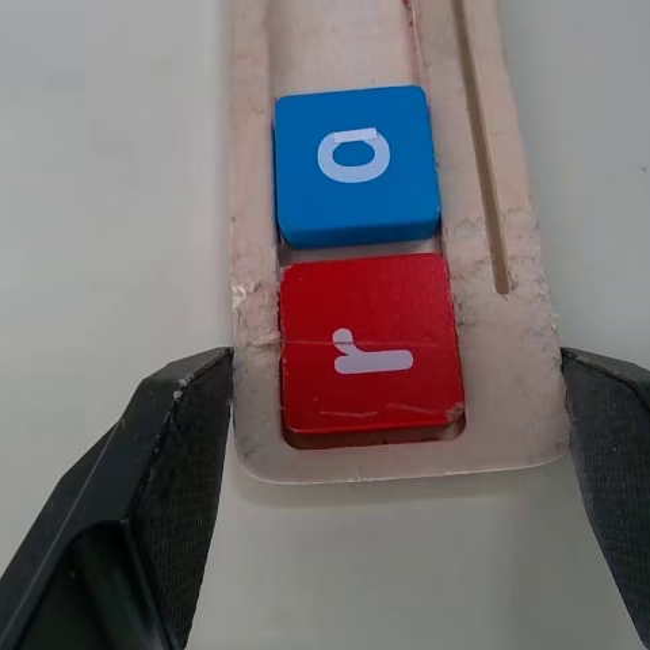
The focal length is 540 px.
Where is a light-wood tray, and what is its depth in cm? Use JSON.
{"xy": [295, 46], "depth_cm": 12.2}
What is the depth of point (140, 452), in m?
0.066
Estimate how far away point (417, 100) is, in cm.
10.8
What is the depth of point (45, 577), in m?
0.056
